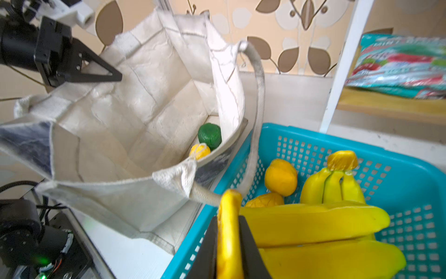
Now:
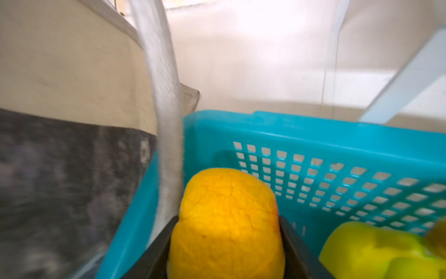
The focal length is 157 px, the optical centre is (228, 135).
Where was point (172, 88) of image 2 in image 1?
[265, 112]
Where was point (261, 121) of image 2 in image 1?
[291, 128]
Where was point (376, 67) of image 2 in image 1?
[350, 124]
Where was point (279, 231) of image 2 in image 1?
on the gripper
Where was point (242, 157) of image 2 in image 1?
[279, 144]
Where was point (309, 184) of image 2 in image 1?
[306, 158]
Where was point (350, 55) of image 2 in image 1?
[337, 116]
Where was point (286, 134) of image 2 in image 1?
[299, 133]
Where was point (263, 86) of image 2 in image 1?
[288, 124]
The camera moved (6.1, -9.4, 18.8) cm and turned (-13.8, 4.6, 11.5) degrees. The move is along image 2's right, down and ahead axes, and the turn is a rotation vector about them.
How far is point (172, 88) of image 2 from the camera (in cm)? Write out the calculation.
Match in image 1: (265, 112)
Lens distortion: small
Without the rotation = (265, 112) rotated by (13.8, -4.6, -11.5) degrees = (245, 66)
Disparity in x = 245 - 172 = 73 px
Pixels from centre = 245 - 228 = 17 px
Depth = (focal length * move right - pixels from centre * move ahead) / disparity = (157 * 6.1 - 17 * 18.8) / 73 = (957.7 - 319.6) / 73 = 638.1 / 73 = 8.7 cm
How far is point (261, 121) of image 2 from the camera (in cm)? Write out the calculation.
Match in image 1: (291, 128)
Lens distortion: small
Without the rotation = (291, 128) rotated by (13.8, -4.6, -11.5) degrees = (273, 78)
Disparity in y = 78 - 121 = -43 px
Pixels from centre = 78 - 135 = -57 px
Depth = (focal length * move down - pixels from centre * move ahead) / disparity = (157 * (-9.4) - (-57) * 18.8) / (-43) = (-1475.8 - (-1071.6)) / (-43) = -404.2 / (-43) = 9.4 cm
